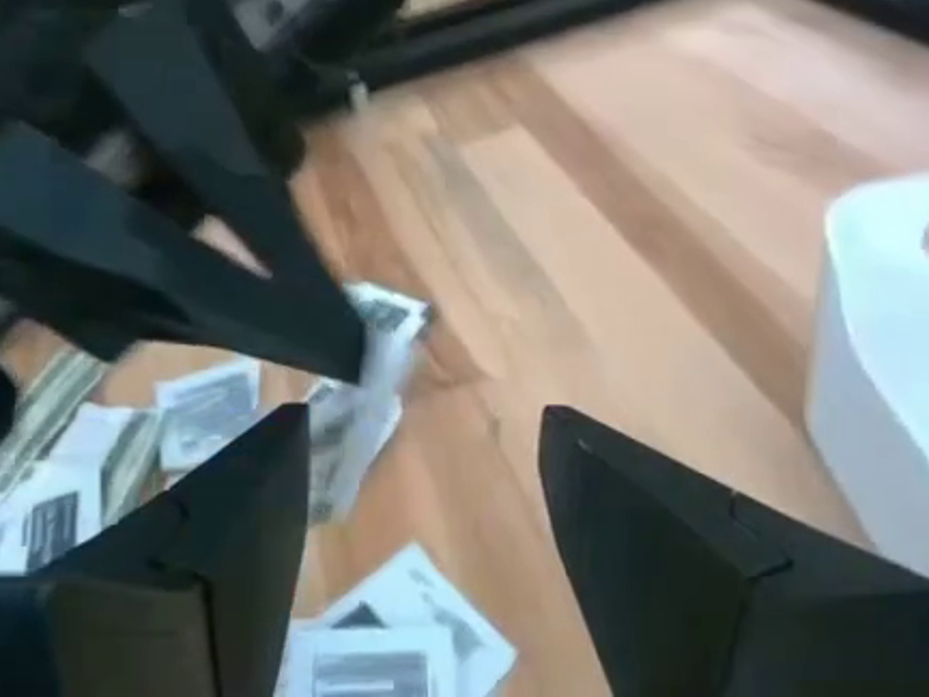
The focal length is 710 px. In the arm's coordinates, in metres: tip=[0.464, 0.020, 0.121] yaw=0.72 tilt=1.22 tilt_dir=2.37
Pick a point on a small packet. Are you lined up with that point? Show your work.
Small packet: pixel (370, 353)
Spot straight below the gripper: below the picture
Error right in the picture ≈ -0.013 m
Error up in the picture ≈ 0.021 m
Picture right, in the arm's axes = (cos(yaw), sin(yaw)) = (cos(0.72), sin(0.72)) = (0.752, 0.659)
Picture up, in the arm's axes = (-sin(yaw), cos(yaw)) = (-0.659, 0.752)
Move = error right × picture right + error up × picture up = -0.013 × (0.752, 0.659) + 0.021 × (-0.659, 0.752) = (-0.024, 0.007) m
Target = tip + move = (0.464, 0.020) + (-0.024, 0.007) = (0.440, 0.027) m
Length of the move = √((-0.024)² + 0.007²) = 0.025 m
Lined up (within 0.02 m)? 0.025 ≥ 0.02, so no
